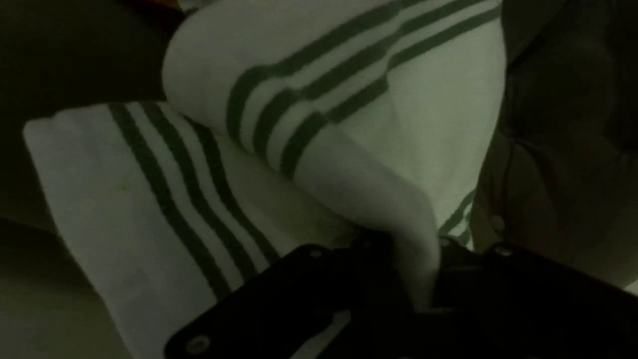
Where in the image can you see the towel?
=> (x=359, y=175)
